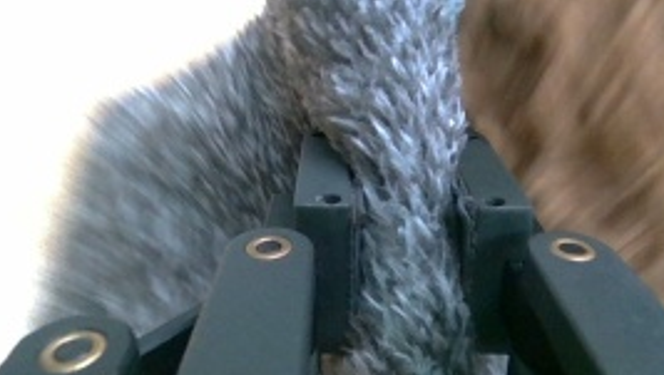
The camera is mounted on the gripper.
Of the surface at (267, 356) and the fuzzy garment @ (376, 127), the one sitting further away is the fuzzy garment @ (376, 127).
